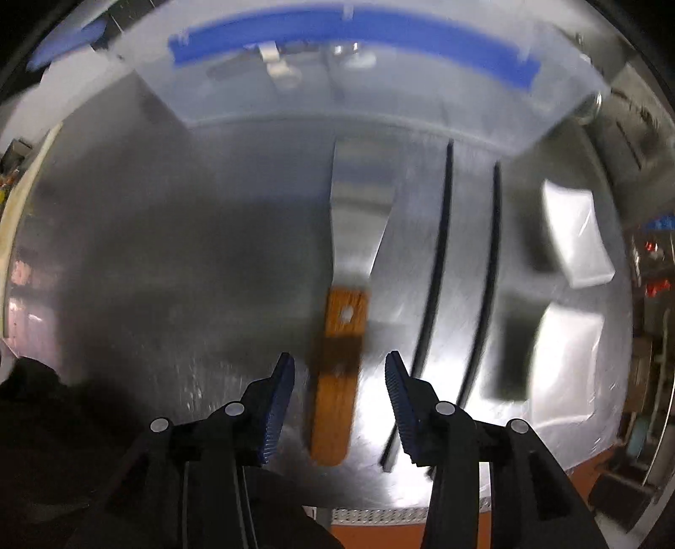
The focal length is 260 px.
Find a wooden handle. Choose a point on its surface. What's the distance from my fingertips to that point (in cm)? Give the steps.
Where the fingertips would meet: pixel (339, 357), depth ≈ 12.9 cm
Wooden handle: pixel (348, 305), depth ≈ 15.3 cm
Forward = object depth - fingertip depth = 15.3 - 12.9 = 2.4 cm
Right of the fingertips ≈ 0.6 cm
Down from the fingertips ≈ -2.4 cm
Distance = √(forward² + right² + down²) = √(2.4² + 0.6² + (-2.4)²) = 3.4 cm
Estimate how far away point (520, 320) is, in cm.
15.4
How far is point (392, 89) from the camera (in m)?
0.178
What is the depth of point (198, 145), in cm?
17.9
